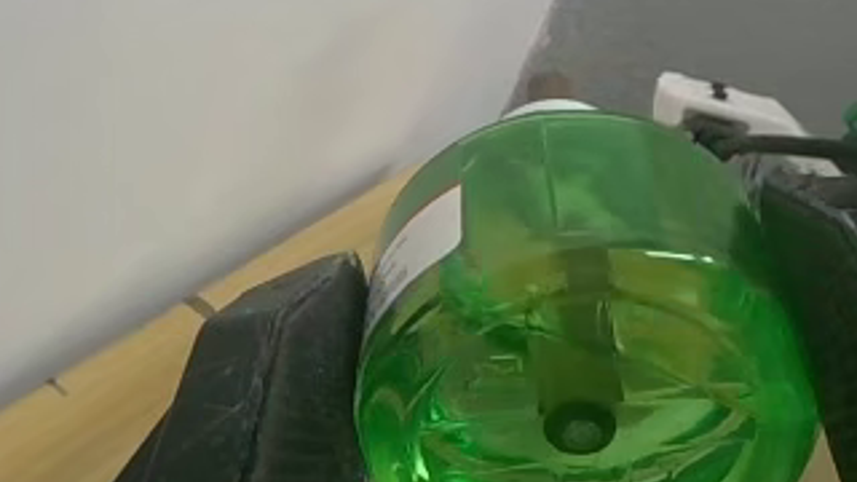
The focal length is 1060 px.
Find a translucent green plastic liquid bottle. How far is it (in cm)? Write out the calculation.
Pixel: (585, 400)
Edges: (357, 407), (772, 289)
Apparent size = √((772 - 357)² + (407 - 289)²) = 431 px
Actual size ≈ 3.8 cm
Depth = focal length × actual size / apparent size = 1060 × 3.8 / 431 = 9.3 cm
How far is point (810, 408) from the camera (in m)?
0.094
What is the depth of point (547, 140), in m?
0.106
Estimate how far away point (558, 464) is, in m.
0.099
